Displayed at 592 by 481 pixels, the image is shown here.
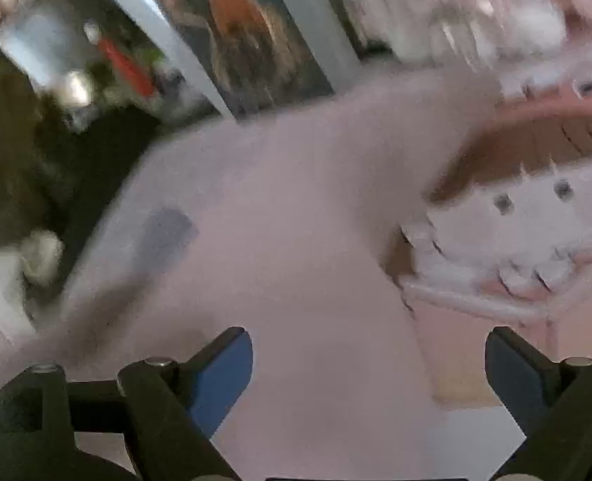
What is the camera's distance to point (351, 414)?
0.874ft

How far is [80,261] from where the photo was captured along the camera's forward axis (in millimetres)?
666

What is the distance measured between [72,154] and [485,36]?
1.980 ft

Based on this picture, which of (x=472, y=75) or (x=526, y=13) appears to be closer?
(x=526, y=13)

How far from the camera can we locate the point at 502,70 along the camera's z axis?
14.14 inches

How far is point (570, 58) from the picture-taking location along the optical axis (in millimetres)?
319

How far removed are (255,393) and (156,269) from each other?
0.243m

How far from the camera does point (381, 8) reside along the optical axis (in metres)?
0.412

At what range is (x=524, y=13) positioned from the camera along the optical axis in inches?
12.52

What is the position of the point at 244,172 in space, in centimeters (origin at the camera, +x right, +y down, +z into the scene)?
(-5.2, -6.8, 52.1)

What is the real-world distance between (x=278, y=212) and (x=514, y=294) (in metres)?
0.233

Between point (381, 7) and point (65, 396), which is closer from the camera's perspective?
point (65, 396)

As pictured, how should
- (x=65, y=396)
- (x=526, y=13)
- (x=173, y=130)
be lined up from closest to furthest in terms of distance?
(x=65, y=396) → (x=526, y=13) → (x=173, y=130)

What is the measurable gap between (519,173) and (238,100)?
368mm

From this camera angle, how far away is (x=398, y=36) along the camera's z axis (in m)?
0.412

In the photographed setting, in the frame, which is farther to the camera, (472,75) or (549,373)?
(472,75)

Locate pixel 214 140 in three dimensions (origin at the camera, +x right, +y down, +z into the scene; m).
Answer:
(-0.100, -0.119, 0.622)

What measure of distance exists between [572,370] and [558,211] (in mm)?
202

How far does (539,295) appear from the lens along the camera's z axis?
0.791 feet

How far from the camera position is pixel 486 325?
9.93 inches

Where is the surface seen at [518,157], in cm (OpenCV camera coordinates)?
(13.7, -5.1, 30.1)

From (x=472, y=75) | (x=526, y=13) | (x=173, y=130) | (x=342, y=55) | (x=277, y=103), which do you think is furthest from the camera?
(x=173, y=130)

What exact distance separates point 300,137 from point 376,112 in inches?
3.45
